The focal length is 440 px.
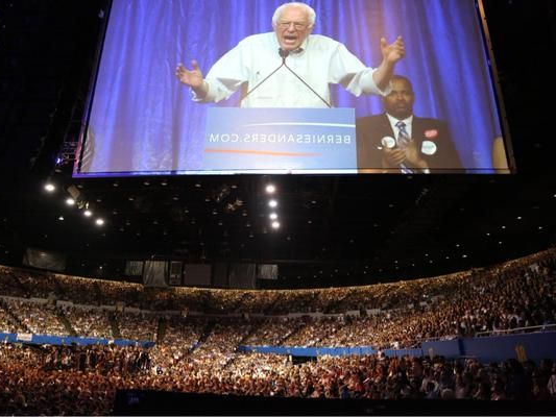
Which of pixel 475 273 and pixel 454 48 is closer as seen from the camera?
pixel 454 48

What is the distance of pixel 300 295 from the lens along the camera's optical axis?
42.8 metres

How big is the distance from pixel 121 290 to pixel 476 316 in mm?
32787

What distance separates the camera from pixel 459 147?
838cm

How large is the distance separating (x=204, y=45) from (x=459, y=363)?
31.4ft

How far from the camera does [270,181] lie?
14248mm

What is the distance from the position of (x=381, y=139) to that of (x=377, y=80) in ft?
4.20

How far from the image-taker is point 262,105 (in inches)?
342

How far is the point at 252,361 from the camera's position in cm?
3203

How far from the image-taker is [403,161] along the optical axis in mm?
8360

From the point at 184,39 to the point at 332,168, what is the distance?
14.3ft

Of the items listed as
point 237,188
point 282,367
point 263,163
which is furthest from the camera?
point 282,367

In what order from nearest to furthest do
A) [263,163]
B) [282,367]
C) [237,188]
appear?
1. [263,163]
2. [237,188]
3. [282,367]

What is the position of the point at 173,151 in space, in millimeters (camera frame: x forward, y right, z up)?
(8588, -2048, 1116)

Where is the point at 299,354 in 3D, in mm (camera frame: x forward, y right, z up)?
(32169, 1593, -10702)

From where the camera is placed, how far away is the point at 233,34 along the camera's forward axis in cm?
937

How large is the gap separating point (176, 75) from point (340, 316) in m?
33.8

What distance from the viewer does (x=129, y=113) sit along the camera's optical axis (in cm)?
897

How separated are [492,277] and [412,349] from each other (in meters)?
12.1

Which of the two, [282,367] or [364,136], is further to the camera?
[282,367]

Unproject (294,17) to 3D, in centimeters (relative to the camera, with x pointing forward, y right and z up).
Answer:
(928, 35, 403)

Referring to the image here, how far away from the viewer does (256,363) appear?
103 ft

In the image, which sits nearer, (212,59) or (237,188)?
(212,59)
